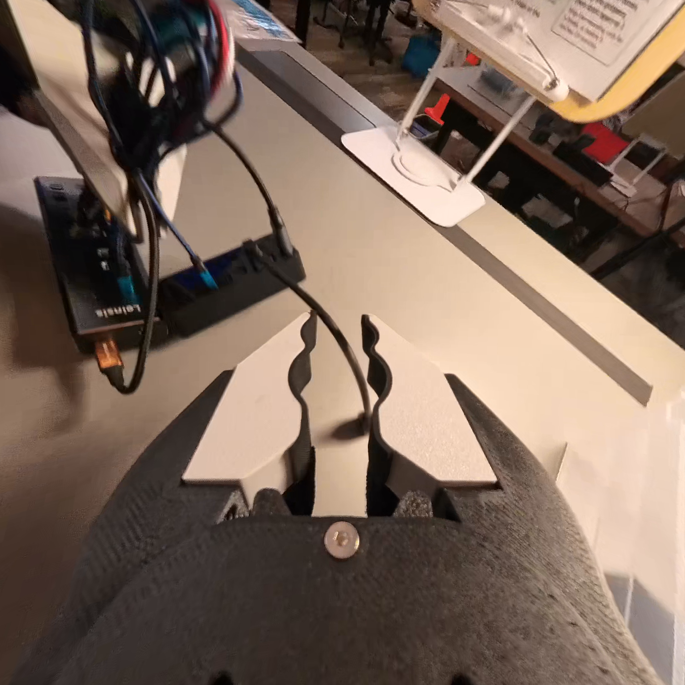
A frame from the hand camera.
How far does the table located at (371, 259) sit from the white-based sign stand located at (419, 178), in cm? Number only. 21.4
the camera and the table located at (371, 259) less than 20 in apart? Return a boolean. True
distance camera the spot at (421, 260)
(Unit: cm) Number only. 36.8
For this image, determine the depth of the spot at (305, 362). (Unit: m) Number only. 0.105
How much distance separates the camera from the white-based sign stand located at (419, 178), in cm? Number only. 45.4
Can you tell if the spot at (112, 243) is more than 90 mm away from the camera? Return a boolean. True
